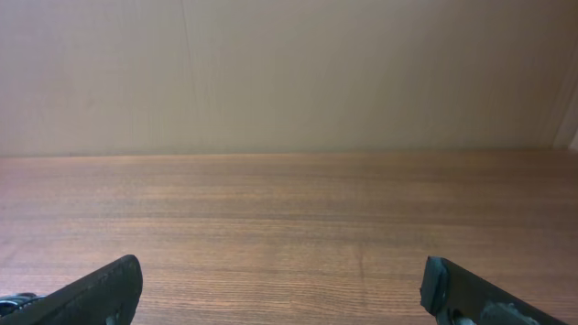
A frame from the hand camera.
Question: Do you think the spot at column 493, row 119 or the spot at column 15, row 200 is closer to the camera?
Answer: spot at column 15, row 200

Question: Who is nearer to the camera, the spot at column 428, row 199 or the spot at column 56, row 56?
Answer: spot at column 428, row 199

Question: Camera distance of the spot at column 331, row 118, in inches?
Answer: 23.6

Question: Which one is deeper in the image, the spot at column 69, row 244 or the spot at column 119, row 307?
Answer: spot at column 69, row 244

